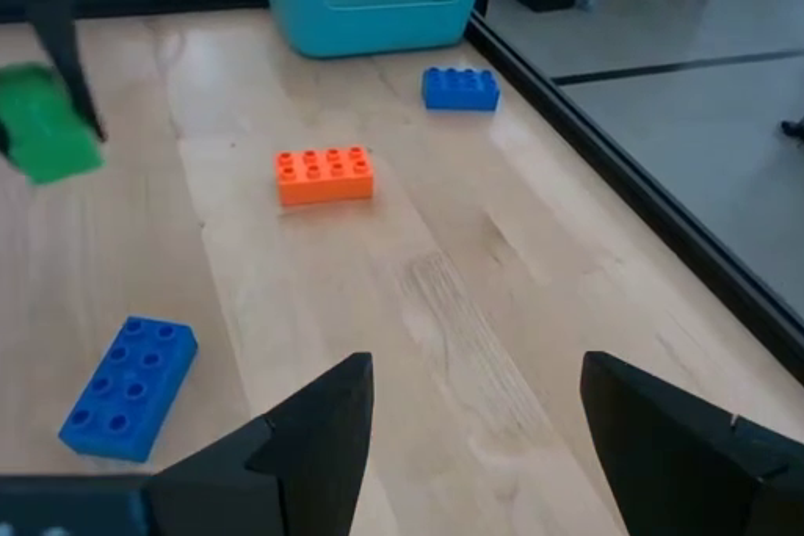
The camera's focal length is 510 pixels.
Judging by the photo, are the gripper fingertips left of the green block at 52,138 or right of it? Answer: right
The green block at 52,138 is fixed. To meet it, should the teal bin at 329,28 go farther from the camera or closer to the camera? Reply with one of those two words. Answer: closer
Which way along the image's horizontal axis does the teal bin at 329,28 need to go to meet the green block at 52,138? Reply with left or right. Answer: left
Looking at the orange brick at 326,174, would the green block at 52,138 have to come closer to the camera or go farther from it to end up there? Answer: farther
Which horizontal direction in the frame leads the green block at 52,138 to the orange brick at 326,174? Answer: right
